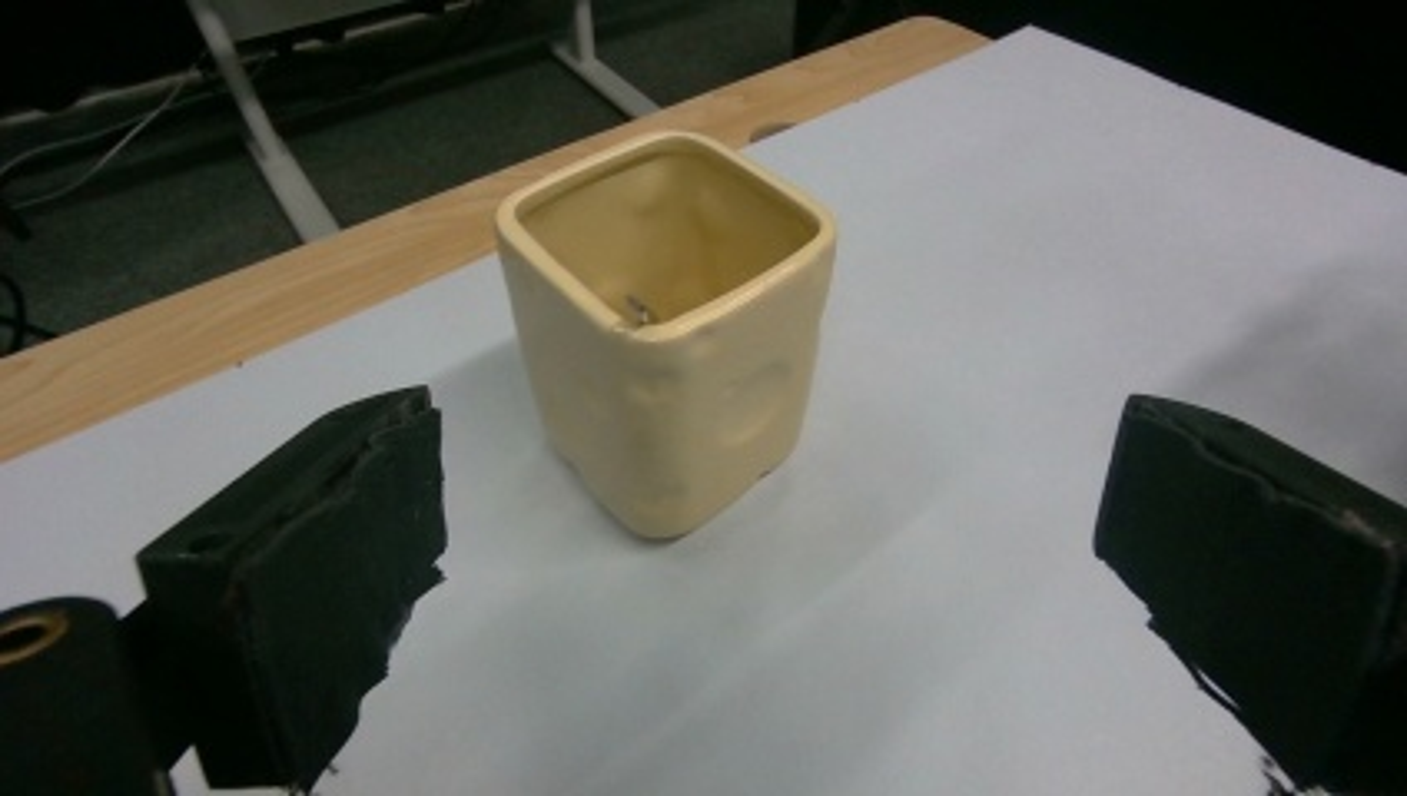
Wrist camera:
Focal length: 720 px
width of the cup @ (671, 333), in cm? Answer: Approx. 10.5 centimetres
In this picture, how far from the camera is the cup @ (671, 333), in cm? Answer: Approx. 18.1 centimetres
